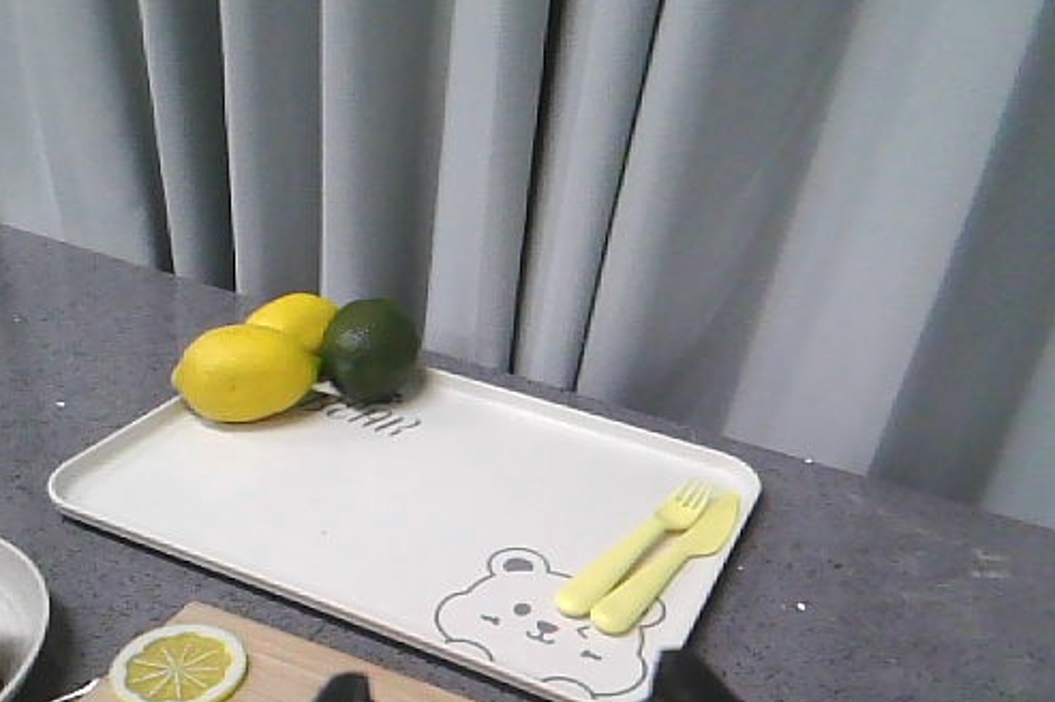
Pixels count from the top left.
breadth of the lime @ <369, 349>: 0.070 m
